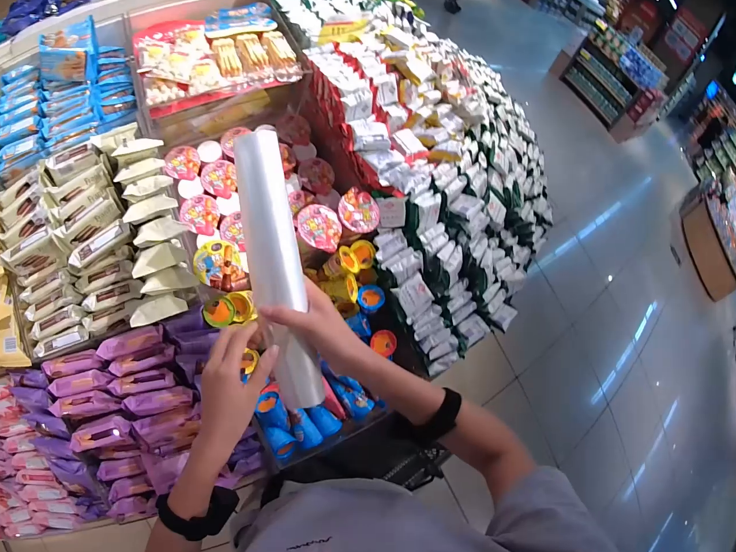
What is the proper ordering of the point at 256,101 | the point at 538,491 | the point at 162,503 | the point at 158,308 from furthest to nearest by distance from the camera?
1. the point at 256,101
2. the point at 158,308
3. the point at 162,503
4. the point at 538,491

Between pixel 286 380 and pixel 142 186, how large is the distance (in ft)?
1.071

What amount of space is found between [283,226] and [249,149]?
0.091 meters

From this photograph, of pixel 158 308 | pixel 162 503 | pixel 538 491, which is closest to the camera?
pixel 538 491

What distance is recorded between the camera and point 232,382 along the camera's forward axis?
1.041 ft

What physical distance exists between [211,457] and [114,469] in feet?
1.004

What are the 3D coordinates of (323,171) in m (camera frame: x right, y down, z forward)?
(-0.079, -0.195, 0.639)

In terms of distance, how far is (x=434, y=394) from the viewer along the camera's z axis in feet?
1.195

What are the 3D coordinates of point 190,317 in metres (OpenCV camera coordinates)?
(-0.254, 0.063, 0.467)

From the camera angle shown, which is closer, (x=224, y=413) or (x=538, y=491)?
(x=538, y=491)

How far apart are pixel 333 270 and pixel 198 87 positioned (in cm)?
37.6

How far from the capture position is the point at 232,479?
1.524 ft

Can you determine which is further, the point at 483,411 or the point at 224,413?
the point at 483,411

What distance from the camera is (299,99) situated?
2.071 feet

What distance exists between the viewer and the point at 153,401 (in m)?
0.417

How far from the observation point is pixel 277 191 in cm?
36.2

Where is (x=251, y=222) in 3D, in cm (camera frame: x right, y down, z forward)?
(-12.1, -5.6, 35.3)

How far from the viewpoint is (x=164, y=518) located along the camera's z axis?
273 mm

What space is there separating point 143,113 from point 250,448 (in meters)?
0.583

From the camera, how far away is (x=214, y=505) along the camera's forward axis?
325 mm

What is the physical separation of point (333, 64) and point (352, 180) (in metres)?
0.221

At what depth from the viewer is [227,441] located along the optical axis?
308 millimetres
